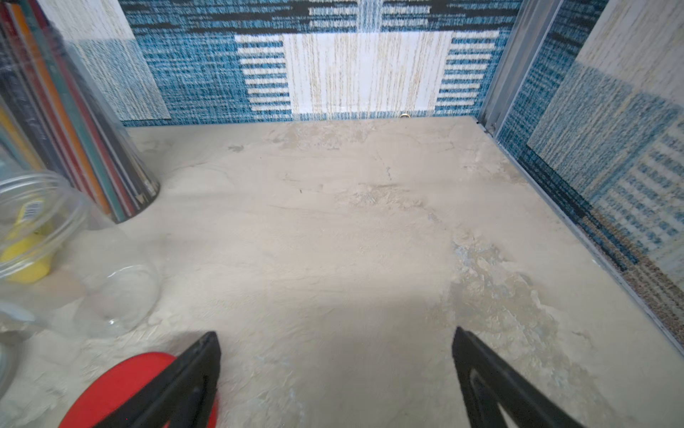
[INFO] the red lid at <122, 389> distance from lens: 13.9cm
[INFO] the surface at <128, 409> z-depth: 6.1cm
[INFO] further back: the surface at <175, 137> or the surface at <608, 357>: the surface at <175, 137>
[INFO] the surface at <366, 18> camera distance: 34.9cm
[INFO] Distance (the surface at <128, 409>, the red lid at <122, 389>): 11.6cm
[INFO] depth to the surface at <241, 251>: 22.8cm
[INFO] the surface at <175, 137> to the surface at <259, 215> straight line: 21.8cm
[INFO] the surface at <259, 215> distance from viewpoint: 25.9cm
